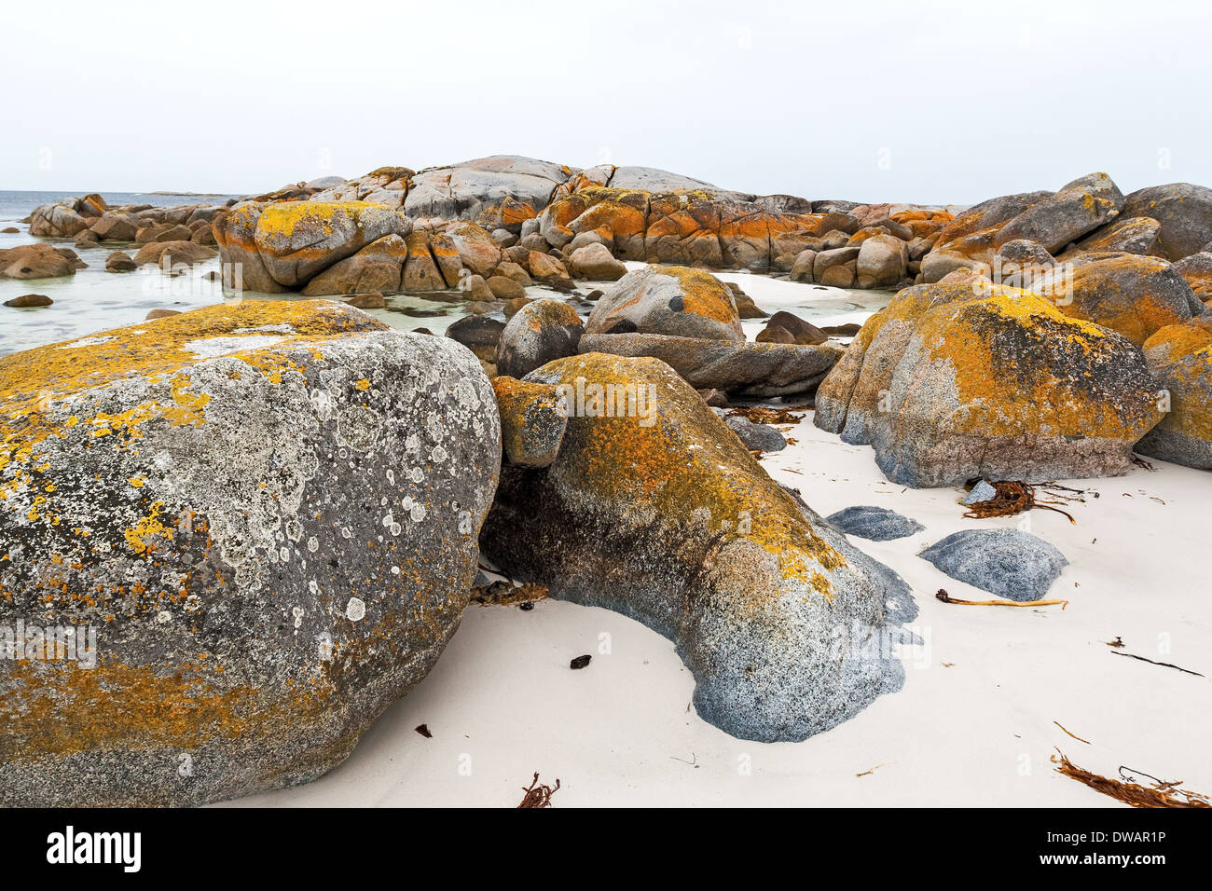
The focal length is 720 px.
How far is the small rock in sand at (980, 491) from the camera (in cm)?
503.1
